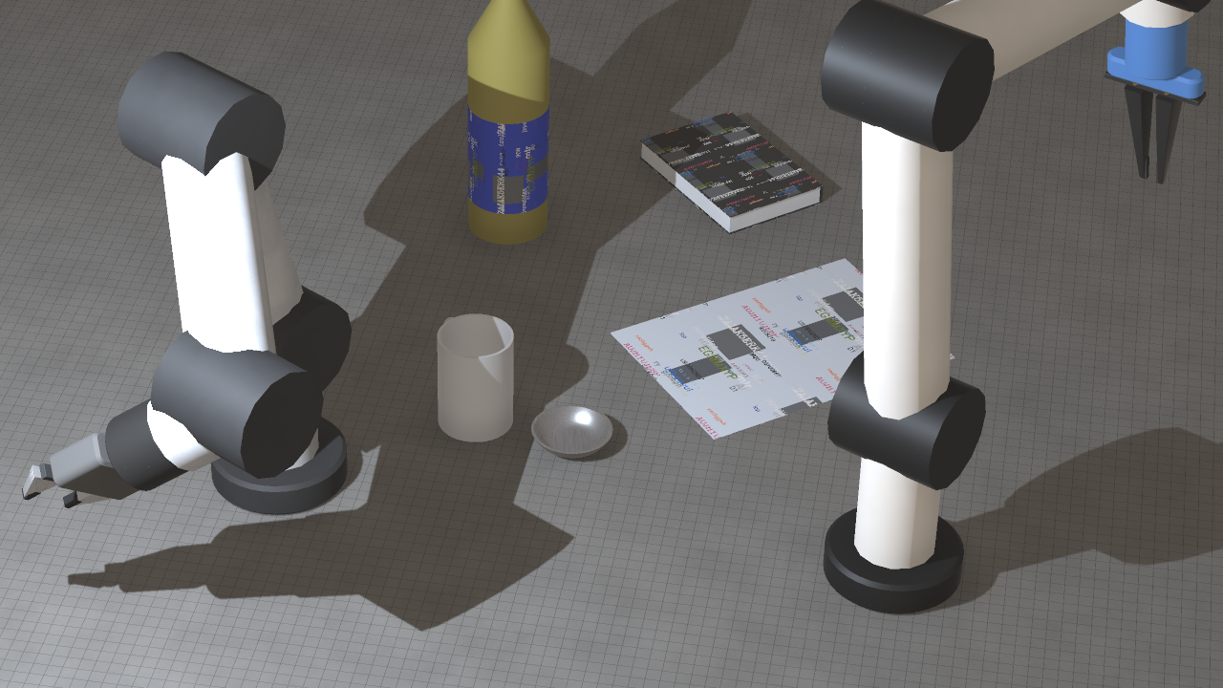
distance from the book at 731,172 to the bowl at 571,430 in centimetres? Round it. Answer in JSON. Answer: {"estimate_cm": 49}
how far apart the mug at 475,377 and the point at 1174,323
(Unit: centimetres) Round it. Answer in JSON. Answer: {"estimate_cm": 78}
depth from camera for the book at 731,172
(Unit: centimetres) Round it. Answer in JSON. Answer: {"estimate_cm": 361}
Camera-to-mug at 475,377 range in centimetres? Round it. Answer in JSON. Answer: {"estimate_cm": 319}
